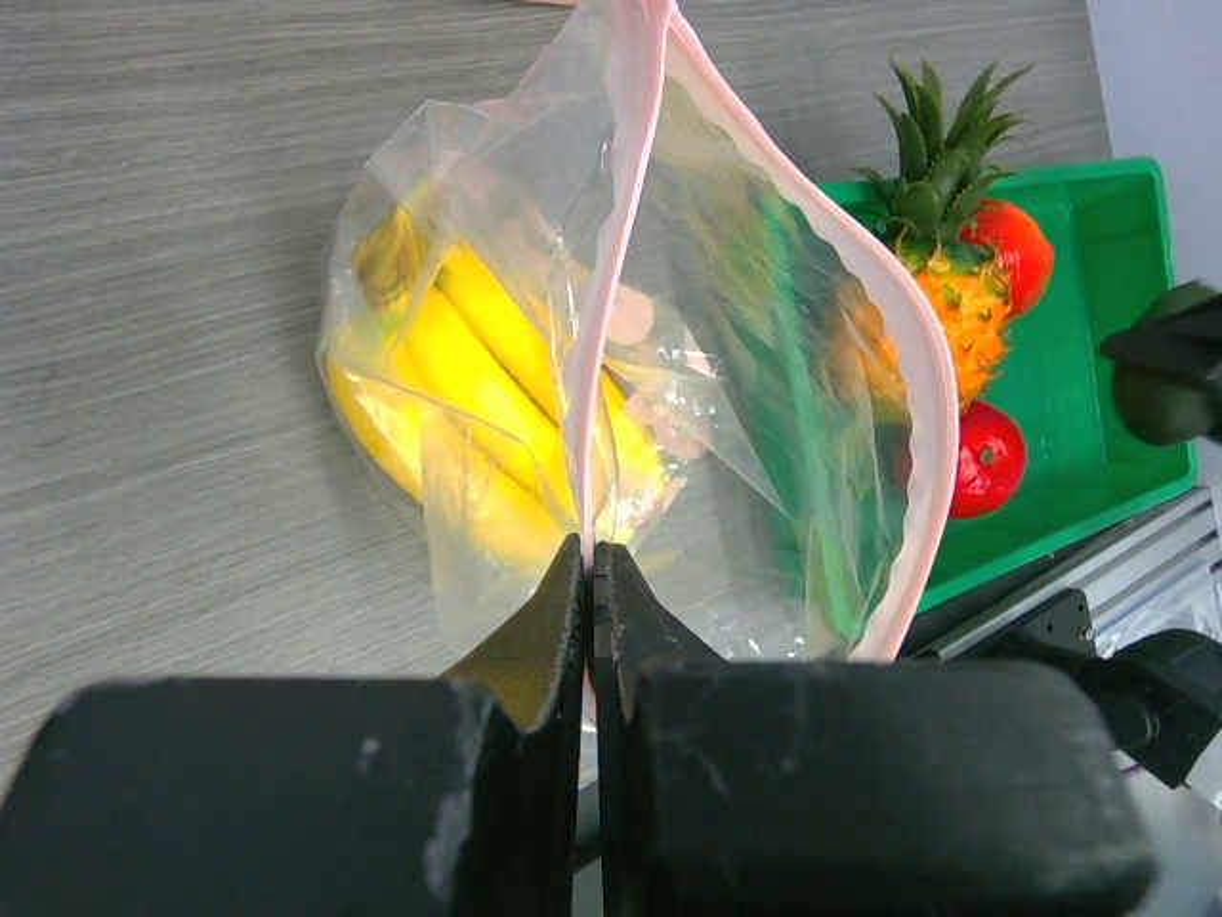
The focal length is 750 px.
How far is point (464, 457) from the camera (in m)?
0.344
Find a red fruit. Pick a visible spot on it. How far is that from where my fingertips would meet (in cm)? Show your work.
Where the fingertips would meet: pixel (596, 554), depth ≈ 14.9 cm
Red fruit: pixel (990, 444), depth ≈ 44.3 cm
Ahead = object depth - fingertip depth = 44.3 - 14.9 = 29.4 cm
Right of the fingertips ≈ 22.7 cm
Down from the fingertips ≈ -2.9 cm
Total distance = sqrt(ahead^2 + right^2 + down^2) = sqrt(29.4^2 + 22.7^2 + (-2.9)^2) = 37.3 cm
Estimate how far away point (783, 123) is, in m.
0.464
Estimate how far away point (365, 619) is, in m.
0.355
